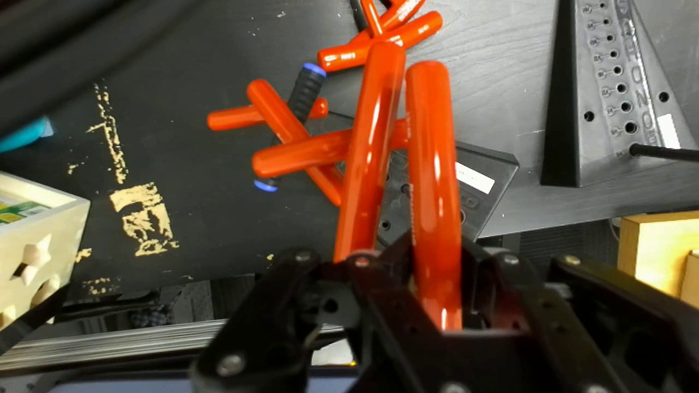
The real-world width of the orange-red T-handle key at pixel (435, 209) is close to 0.017 metres.
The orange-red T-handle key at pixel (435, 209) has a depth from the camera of 0.138 metres.
